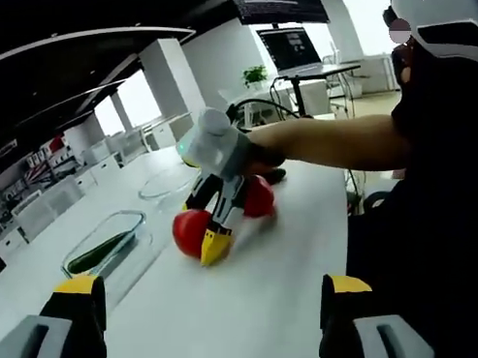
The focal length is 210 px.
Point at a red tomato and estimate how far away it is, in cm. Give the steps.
Pixel: (191, 223)
Edge pixels: (183, 252), (194, 209)
Apparent size = sqrt((194 - 183)^2 + (252 - 209)^2) = 44 px
Real size ≈ 6.4 cm
Distance from the camera = focal length * real size / apparent size = 210 * 6.4 / 44 = 30.5 cm
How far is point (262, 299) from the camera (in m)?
0.194
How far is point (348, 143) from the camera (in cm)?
25.9
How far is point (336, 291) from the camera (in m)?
0.073
